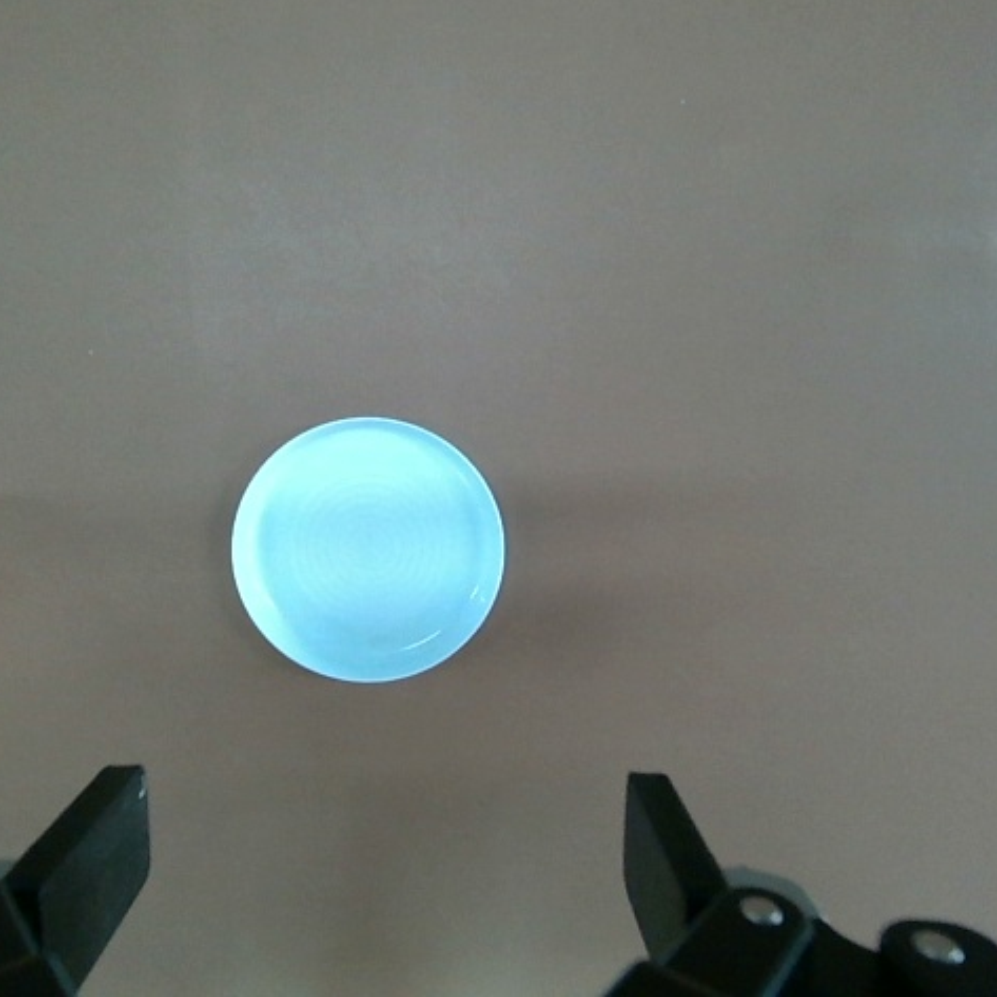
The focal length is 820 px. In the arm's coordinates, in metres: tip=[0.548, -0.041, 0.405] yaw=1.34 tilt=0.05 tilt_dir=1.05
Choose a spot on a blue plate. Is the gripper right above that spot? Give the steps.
Blue plate: at (369, 528)
Where the gripper would land: (397, 504)
Offset right in the picture ≈ -0.020 m
Offset up in the picture ≈ -0.016 m
Picture right, in the arm's axes = (cos(yaw), sin(yaw)) = (cos(1.34), sin(1.34)) = (0.229, 0.973)
Picture up, in the arm's axes = (-sin(yaw), cos(yaw)) = (-0.973, 0.229)
Move = offset right * picture right + offset up * picture up = -0.020 * (0.229, 0.973) + (-0.016) * (-0.973, 0.229) = (0.011, -0.023) m
Target = tip + move = (0.548, -0.041) + (0.011, -0.023) = (0.559, -0.064) m
Distance to move = sqrt(0.011^2 + (-0.023)^2) = 0.025 m
Lined up (within 0.02 m)? 0.025 >= 0.02, so no
